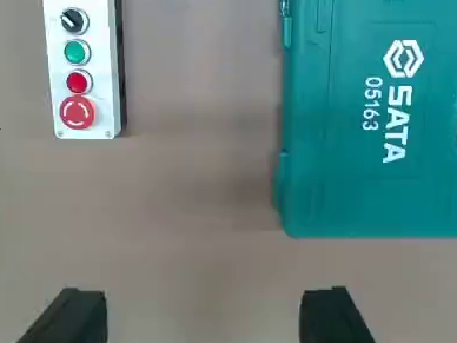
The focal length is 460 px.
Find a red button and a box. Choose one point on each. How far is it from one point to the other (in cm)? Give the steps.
Red button: pixel (77, 112), depth ≈ 50.8 cm
Box: pixel (84, 64), depth ≈ 50.7 cm
Offset across the image ≈ 5.4 cm
Depth offset = 50.8 − 50.7 = 0.1 cm
Total distance = √(offset across the image² + depth offset²) = √(5.4² + 0.1²) = 5.4 cm
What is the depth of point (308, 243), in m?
0.647
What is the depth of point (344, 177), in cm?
54.0
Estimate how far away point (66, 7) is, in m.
0.493
